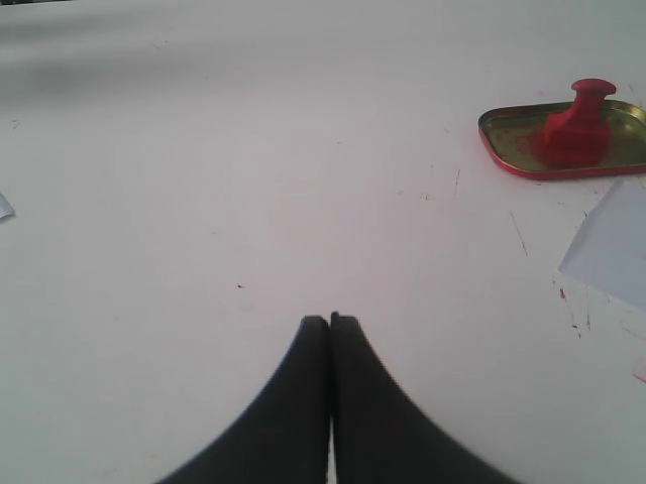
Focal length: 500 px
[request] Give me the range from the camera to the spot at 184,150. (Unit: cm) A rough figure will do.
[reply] 45 centimeters
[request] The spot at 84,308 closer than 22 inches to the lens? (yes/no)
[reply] yes
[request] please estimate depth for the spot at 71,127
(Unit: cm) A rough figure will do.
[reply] 48 centimeters
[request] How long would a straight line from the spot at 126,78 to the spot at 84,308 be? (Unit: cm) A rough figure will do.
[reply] 33 centimeters
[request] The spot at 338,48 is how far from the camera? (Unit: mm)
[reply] 602 millimeters
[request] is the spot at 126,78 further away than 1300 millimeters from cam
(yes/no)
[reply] no
